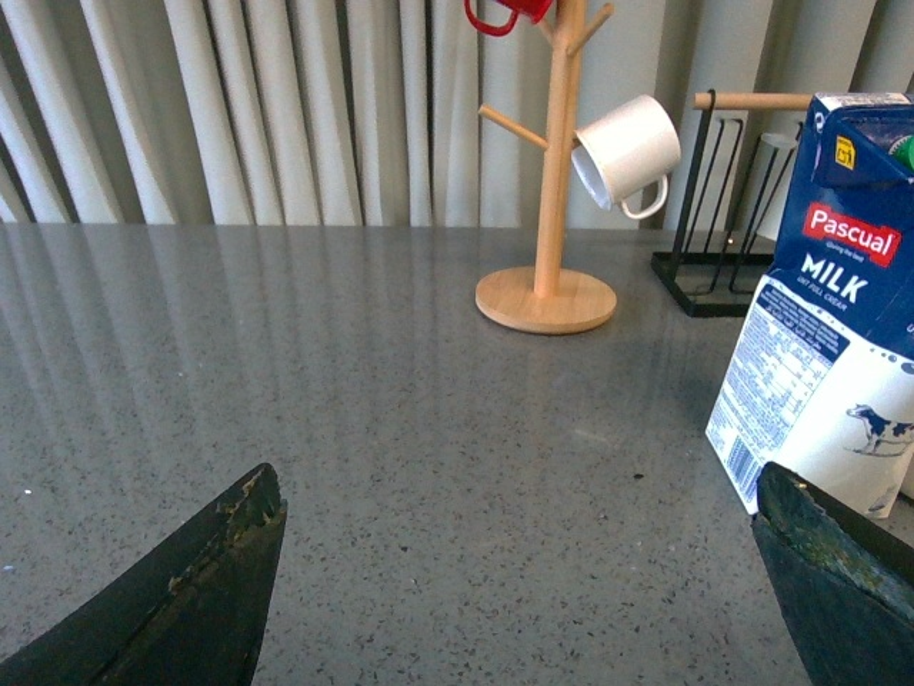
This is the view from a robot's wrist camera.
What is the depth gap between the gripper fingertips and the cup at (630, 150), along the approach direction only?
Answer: 38.3 centimeters
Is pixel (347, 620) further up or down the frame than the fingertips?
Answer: down
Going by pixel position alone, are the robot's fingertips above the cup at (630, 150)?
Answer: no
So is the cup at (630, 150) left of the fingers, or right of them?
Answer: right
